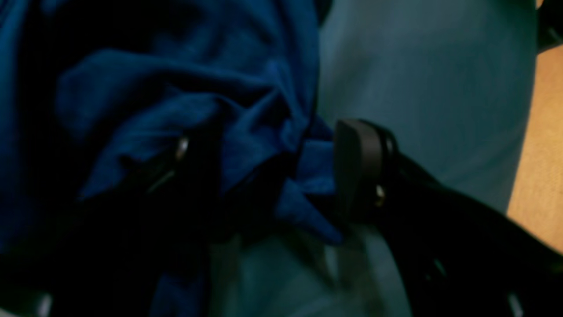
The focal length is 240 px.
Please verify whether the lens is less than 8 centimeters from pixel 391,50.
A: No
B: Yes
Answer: A
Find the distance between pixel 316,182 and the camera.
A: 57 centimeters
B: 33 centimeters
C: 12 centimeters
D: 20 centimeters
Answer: C
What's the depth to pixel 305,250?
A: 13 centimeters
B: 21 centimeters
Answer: A
